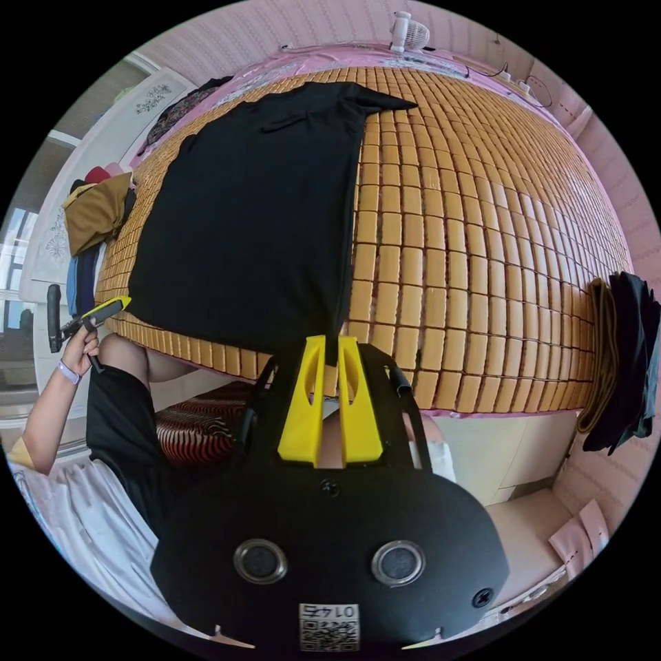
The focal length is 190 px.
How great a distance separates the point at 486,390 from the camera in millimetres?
151

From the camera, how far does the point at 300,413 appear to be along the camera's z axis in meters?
0.071

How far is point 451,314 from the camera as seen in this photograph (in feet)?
0.529

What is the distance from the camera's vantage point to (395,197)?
0.559 feet

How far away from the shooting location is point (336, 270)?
178 mm

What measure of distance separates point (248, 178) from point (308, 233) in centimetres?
14.4

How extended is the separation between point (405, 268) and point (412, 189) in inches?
3.87

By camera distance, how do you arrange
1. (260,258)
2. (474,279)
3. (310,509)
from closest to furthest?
(310,509)
(474,279)
(260,258)

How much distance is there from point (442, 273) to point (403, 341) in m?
0.077

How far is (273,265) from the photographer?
0.189m

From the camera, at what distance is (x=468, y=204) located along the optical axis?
0.151 metres

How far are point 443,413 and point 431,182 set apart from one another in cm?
25.3

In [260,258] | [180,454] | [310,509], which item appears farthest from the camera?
[180,454]

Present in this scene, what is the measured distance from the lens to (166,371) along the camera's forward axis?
436mm

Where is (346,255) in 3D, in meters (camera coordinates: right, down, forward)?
(0.017, -0.079, 0.176)

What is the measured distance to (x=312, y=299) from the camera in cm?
18.3

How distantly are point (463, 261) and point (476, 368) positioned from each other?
0.105m

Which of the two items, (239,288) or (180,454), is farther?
(180,454)

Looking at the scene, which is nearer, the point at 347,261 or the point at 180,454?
the point at 347,261

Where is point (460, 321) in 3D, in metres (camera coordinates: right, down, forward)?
(0.125, -0.015, 0.159)

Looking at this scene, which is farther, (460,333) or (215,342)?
(215,342)

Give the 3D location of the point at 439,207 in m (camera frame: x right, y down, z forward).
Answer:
(0.118, -0.138, 0.159)

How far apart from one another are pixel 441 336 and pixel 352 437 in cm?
14.3
